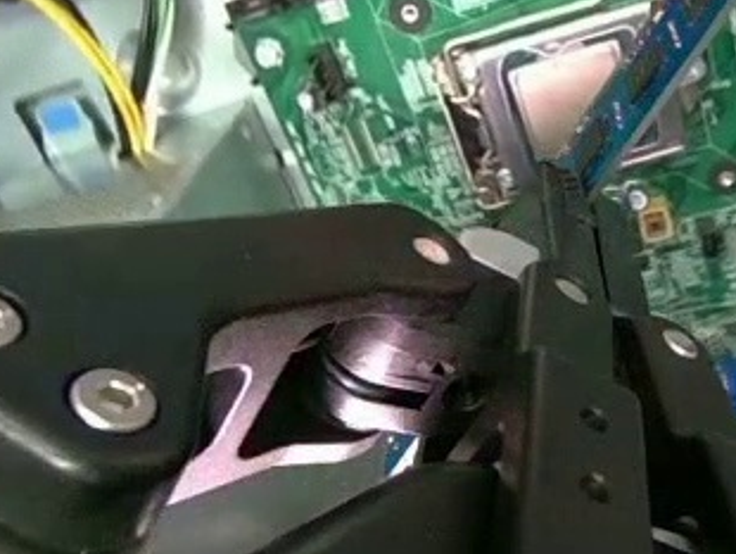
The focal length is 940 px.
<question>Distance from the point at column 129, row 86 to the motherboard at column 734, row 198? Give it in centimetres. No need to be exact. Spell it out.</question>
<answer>Eighteen centimetres</answer>
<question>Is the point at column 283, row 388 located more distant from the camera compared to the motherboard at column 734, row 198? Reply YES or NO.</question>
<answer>NO</answer>
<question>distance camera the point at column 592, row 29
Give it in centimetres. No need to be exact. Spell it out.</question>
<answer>Twenty-five centimetres</answer>
